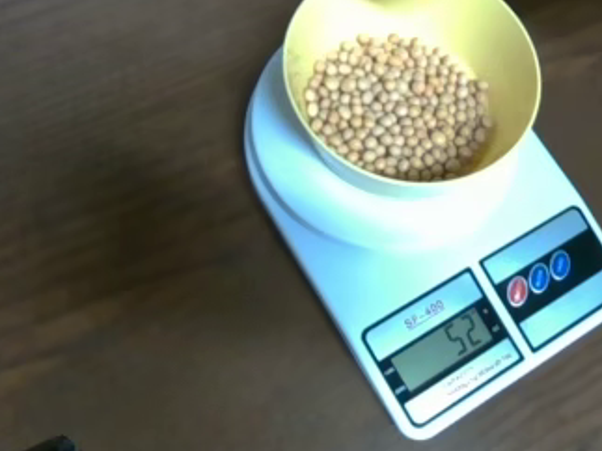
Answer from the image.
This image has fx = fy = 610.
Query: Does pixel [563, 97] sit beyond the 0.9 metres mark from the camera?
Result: No.
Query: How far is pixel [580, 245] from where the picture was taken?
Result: 0.311 metres.
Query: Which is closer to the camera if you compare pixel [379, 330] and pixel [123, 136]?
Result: Pixel [379, 330].
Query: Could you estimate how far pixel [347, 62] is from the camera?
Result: 0.317 metres.
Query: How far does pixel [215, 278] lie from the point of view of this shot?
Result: 0.329 metres.
